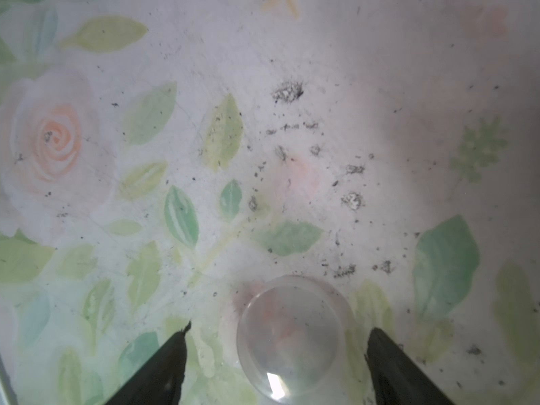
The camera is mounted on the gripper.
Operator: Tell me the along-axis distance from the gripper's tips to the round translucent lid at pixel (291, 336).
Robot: About 0.7 in
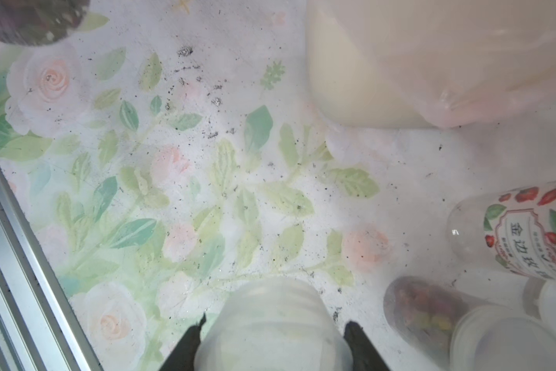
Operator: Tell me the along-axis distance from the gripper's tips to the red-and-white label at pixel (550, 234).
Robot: About 2.7 in
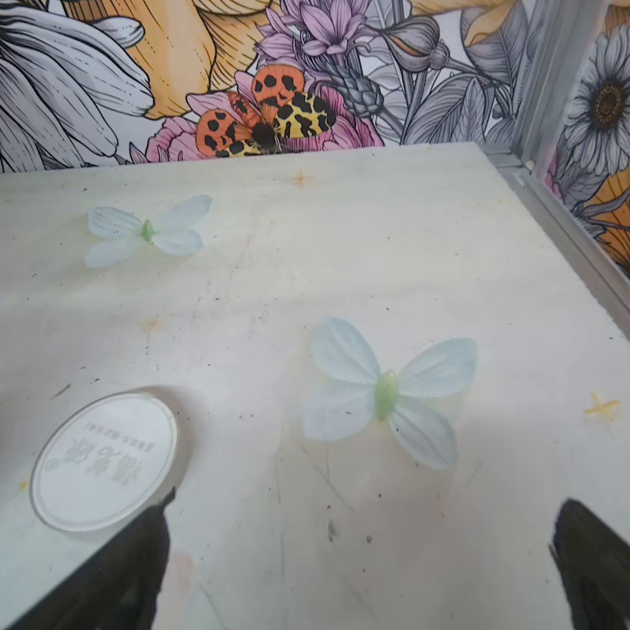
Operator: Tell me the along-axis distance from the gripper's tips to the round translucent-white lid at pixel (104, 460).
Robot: About 2.8 in
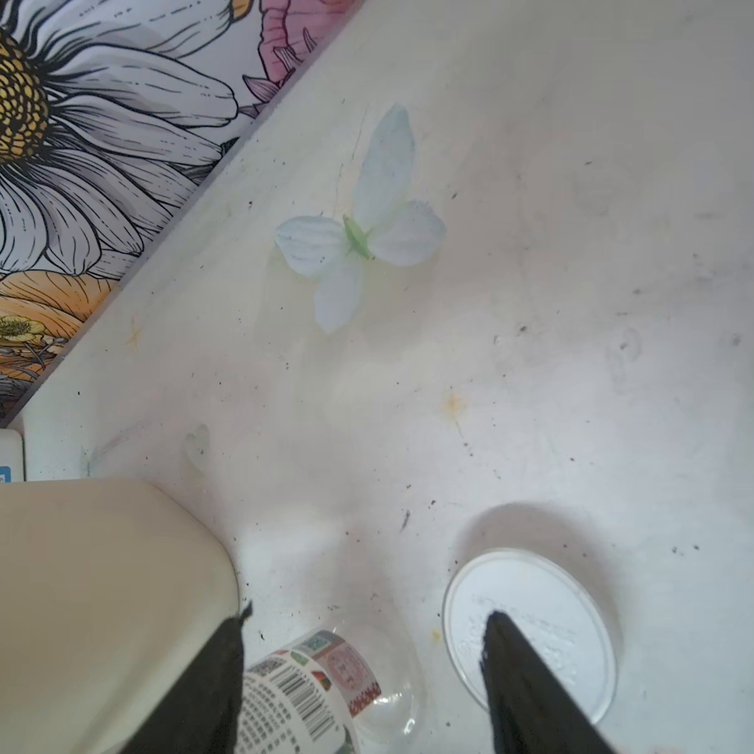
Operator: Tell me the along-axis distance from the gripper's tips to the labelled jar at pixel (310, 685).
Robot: About 1.6 in
